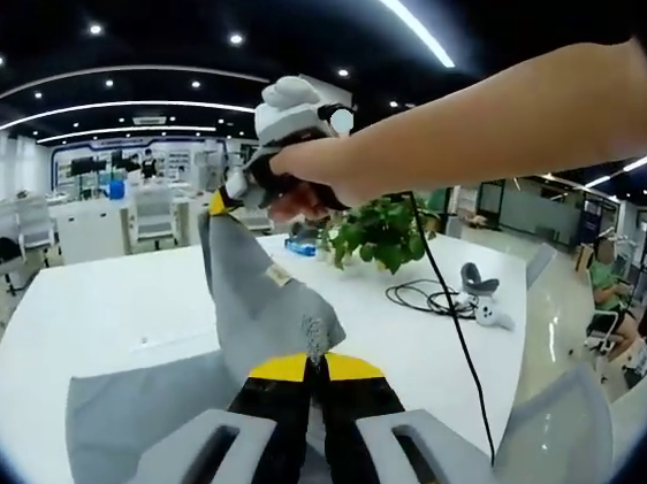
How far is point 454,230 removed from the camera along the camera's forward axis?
302.4cm

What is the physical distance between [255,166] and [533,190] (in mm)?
7077

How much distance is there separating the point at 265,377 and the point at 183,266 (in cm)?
84.1

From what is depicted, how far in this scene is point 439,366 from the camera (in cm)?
42.2

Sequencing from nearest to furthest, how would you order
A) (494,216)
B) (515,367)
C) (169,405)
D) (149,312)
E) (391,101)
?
(169,405) → (515,367) → (149,312) → (391,101) → (494,216)

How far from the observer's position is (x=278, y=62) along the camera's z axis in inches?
116.28

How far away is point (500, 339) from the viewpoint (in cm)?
49.0

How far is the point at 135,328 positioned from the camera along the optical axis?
16.12 inches

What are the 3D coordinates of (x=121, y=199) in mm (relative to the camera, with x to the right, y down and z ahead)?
(-2480, -527, 2201)

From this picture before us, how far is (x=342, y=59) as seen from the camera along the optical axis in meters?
2.861

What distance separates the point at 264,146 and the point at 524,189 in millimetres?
7004

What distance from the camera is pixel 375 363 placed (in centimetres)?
43.6

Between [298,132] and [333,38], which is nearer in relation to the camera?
[298,132]

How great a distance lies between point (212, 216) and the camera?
297 millimetres

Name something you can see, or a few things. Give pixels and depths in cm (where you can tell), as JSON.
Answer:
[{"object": "grey towel", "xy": [259, 298]}, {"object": "potted plant", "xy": [378, 233], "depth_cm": 77.5}, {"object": "white tabletop", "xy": [104, 309]}, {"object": "black cable", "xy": [426, 299]}]

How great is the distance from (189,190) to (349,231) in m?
2.847

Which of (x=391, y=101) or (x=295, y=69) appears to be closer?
(x=295, y=69)

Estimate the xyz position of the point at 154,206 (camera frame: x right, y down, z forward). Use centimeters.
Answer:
(-176.4, -37.5, 209.6)
